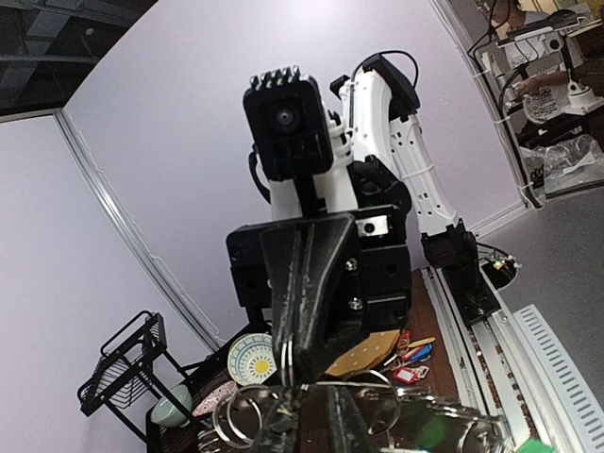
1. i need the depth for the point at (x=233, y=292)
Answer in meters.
0.90 meters
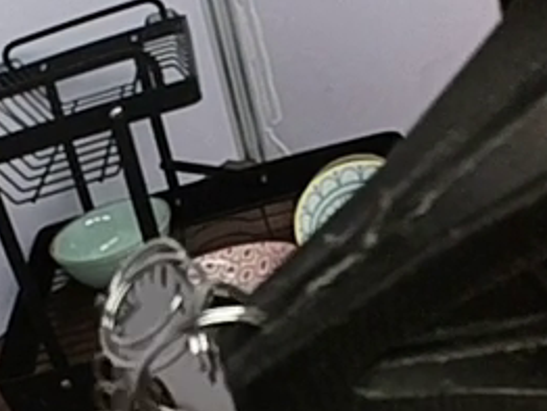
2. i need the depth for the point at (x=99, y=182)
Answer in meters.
0.77 meters
